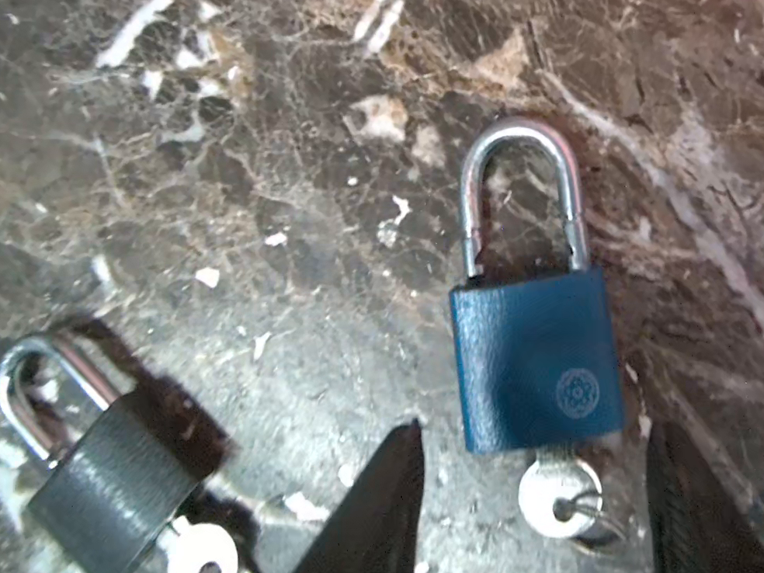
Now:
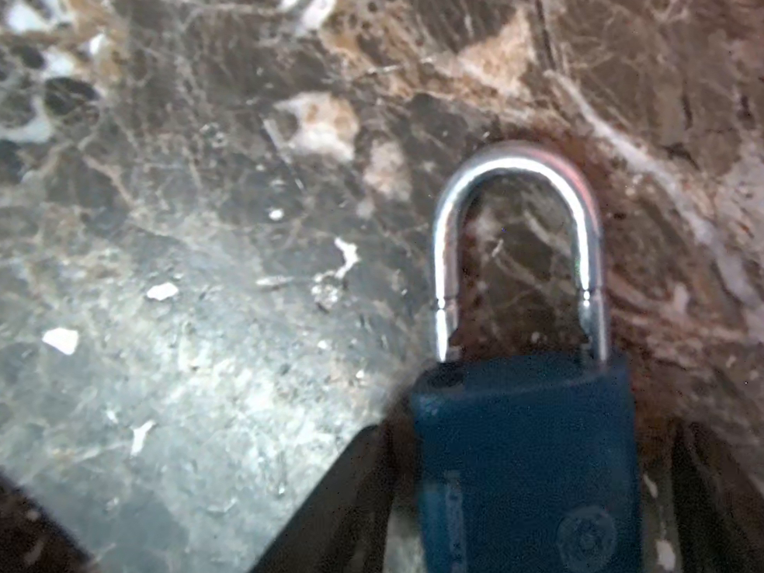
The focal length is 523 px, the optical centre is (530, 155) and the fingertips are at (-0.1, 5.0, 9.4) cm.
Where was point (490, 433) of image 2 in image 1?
[503, 317]
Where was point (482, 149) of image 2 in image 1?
[493, 125]
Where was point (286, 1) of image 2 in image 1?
[356, 35]
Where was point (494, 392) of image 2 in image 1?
[505, 288]
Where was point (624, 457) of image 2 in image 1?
[604, 333]
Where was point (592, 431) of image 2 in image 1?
[578, 314]
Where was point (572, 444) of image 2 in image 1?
[563, 323]
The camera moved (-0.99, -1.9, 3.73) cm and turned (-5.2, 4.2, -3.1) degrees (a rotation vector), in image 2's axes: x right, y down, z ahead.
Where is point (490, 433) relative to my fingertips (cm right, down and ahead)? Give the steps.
Match in image 1: (503, 317)
Lens distortion: small
With the camera's turn undone = (503, 317) rotated by (5.2, -4.2, 3.1) degrees = (458, 265)
Disparity in y = 265 − 433 = -168 px
Pixels from centre = 265 − 155 = 110 px
Depth = (focal length × move down − pixels from centre × move ahead) / disparity = (523 × (-1.9) − 110 × 3.73) / (-168) = (-993.7 − 410.3) / (-168) = -1404 / (-168) = 8.4 cm
Right of the camera ≈ -0.6 cm
Down from the camera ≈ 4.1 cm
From the fingertips = (right, down, depth) − fingertips = (-0.6, 4.1, 8.4) − (-0.1, 5.0, 9.4) = (-0.5, -0.9, -1.0) cm
Between the fingers? maybe
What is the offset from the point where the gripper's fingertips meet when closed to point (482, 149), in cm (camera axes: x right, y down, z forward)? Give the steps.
Match in image 1: (493, 125)
Lens distortion: small
With the camera's turn undone = (493, 125) rotated by (5.2, -4.2, 3.1) degrees = (457, 74)
Disparity in y = 74 − 149 = -75 px
Pixels from centre = 74 − 155 = -81 px
Depth = (focal length × move down − pixels from centre × move ahead) / disparity = (523 × (-1.9) − (-81) × 3.73) / (-75) = (-993.7 − (-302.13)) / (-75) = -691.57 / (-75) = 9.2 cm
Right of the camera = (x − centre x) × depth / focal length = (482 − 530) × 9.2 / 523 = -0.8 cm
Down from the camera = (y − centre y) × depth / focal length = (149 − 155) × 9.2 / 523 = -0.1 cm
From the fingertips = (right, down, depth) − fingertips = (-0.8, -0.1, 9.2) − (-0.1, 5.0, 9.4) = (-0.7, -5.1, -0.2) cm
Between the fingers? no
